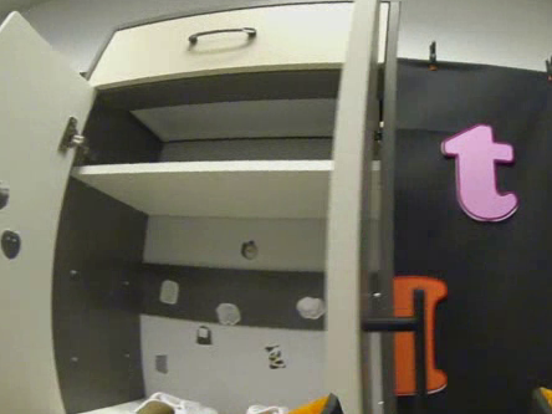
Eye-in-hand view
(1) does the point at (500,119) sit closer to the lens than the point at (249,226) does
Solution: no
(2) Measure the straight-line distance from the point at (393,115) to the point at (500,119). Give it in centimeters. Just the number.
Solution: 64.3
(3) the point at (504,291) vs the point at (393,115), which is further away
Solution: point at (504,291)
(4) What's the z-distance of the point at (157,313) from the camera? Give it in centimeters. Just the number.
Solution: 78.2
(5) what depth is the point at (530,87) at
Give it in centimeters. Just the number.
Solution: 93.9
